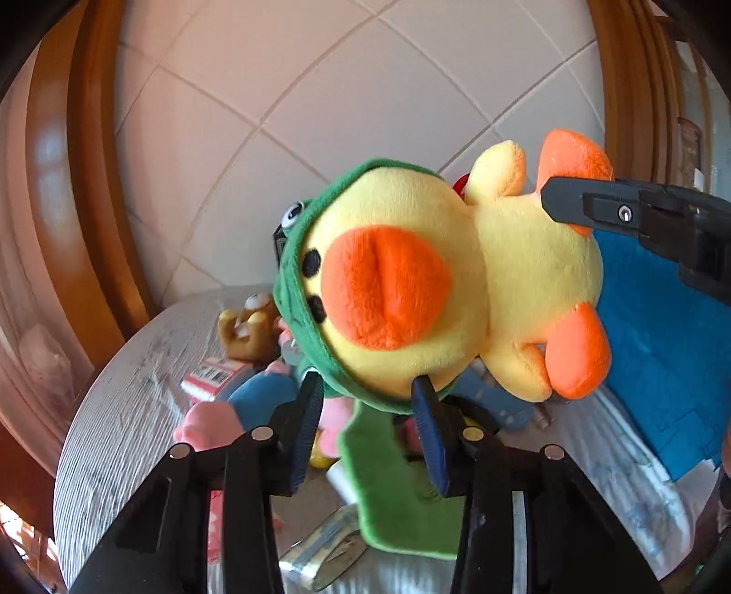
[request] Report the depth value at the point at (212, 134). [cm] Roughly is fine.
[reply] That's 52 cm.
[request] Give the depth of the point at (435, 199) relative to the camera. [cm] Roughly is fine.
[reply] Looks like 10 cm.
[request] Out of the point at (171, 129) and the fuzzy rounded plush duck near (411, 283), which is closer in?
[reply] The fuzzy rounded plush duck near (411, 283) is in front.
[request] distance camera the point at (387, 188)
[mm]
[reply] Looks like 99 mm.
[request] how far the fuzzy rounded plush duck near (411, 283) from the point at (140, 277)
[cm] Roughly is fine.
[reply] I get 85 cm.
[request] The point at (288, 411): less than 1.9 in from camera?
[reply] No.
